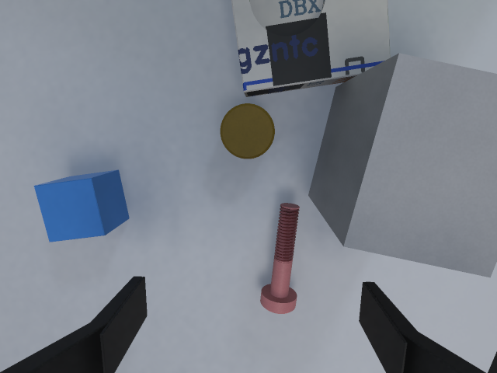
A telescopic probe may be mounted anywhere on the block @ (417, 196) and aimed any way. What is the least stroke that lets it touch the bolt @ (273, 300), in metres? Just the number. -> 0.007
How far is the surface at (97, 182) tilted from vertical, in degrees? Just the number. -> 0
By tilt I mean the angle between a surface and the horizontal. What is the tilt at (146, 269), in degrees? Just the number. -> 0
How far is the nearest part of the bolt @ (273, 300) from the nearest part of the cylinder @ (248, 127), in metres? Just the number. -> 0.027
